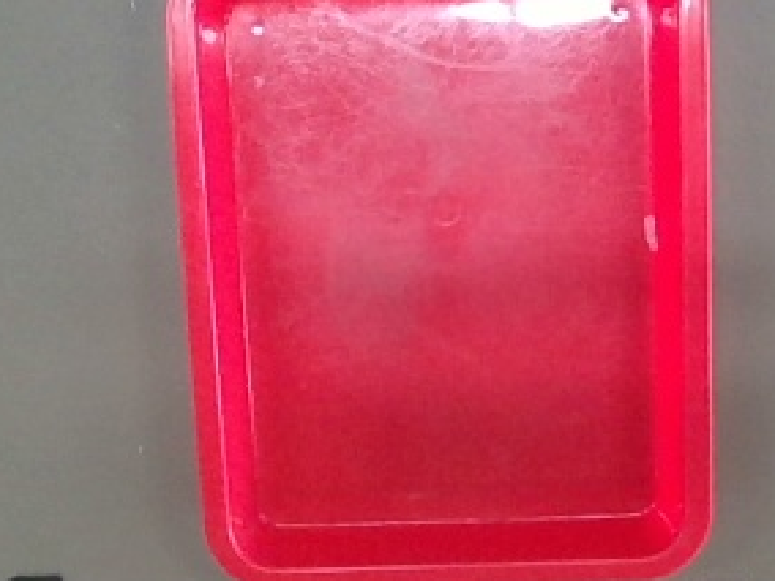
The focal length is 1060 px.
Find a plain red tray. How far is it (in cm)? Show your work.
Location: (197, 274)
Opposite edges: (187, 272), (710, 251)
Span in pixels = √((710 - 187)² + (272 - 251)²) = 523 px
True span ≈ 26.5 cm
Depth = focal length · true span / span in pixels = 1060 · 26.5 / 523 = 53.7 cm
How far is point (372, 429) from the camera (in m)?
0.570
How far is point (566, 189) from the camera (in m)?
0.552
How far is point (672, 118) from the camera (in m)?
0.538
